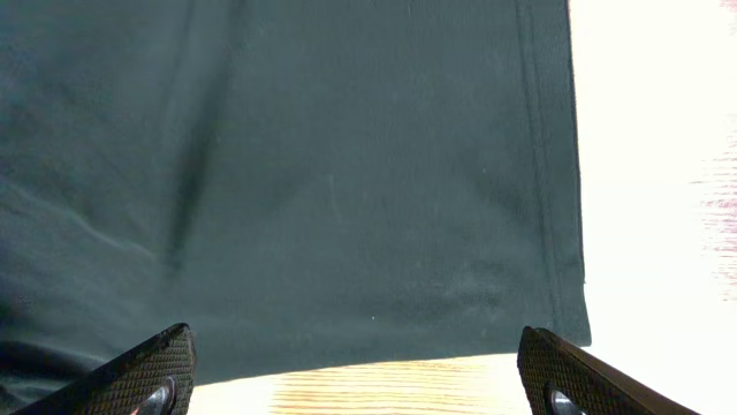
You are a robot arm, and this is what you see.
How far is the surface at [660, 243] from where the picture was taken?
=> Roughly 21.3 centimetres from the viewpoint.
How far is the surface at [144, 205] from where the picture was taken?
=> Roughly 23.6 centimetres from the viewpoint.
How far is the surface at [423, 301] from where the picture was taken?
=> Roughly 24.6 centimetres from the viewpoint.
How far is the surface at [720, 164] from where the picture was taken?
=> Roughly 19.1 centimetres from the viewpoint.
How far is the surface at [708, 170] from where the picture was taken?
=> Roughly 19.3 centimetres from the viewpoint.
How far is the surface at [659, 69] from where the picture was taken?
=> Roughly 17.5 centimetres from the viewpoint.
